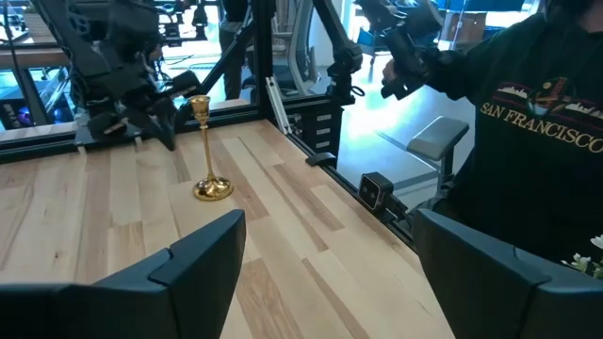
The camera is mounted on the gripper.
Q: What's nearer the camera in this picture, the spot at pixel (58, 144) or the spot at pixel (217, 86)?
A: the spot at pixel (58, 144)
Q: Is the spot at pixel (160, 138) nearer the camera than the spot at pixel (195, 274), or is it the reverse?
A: the spot at pixel (195, 274)
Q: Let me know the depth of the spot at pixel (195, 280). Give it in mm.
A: ~69 mm
